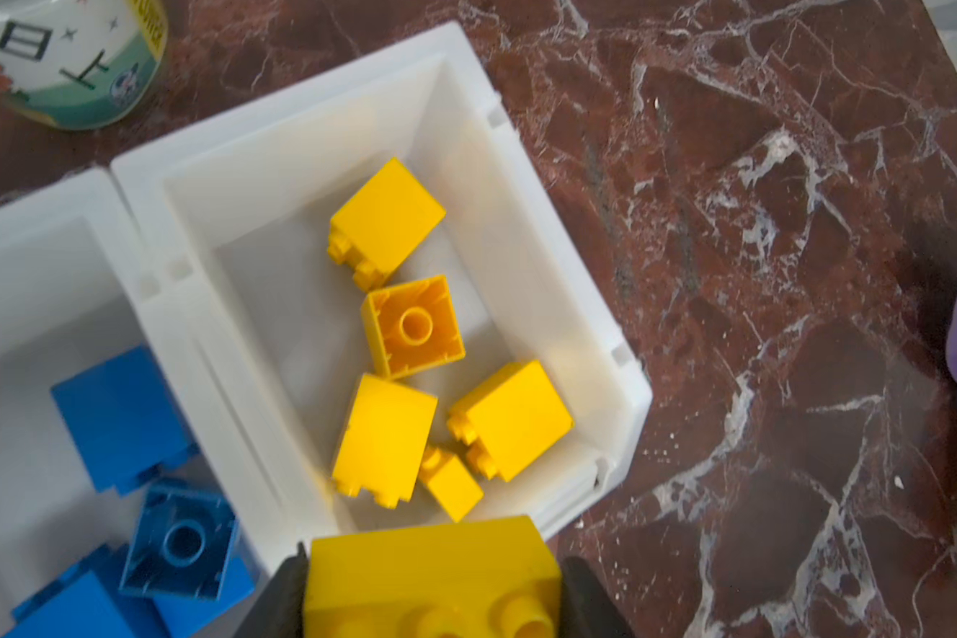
**Question:** Grasp planning: width of the yellow brick at [394, 410]?
A. 0.032 metres B. 0.017 metres C. 0.005 metres D. 0.009 metres
**Answer:** A. 0.032 metres

**Question:** which of the yellow lego at [433, 605] and the yellow brick at [394, 410] does the camera see from farther away
A. the yellow brick B. the yellow lego
**Answer:** A. the yellow brick

**Question:** Can you estimate how far the blue brick at [116, 404] is from the yellow lego at [433, 605]?
A. 0.088 metres B. 0.054 metres C. 0.144 metres
**Answer:** C. 0.144 metres

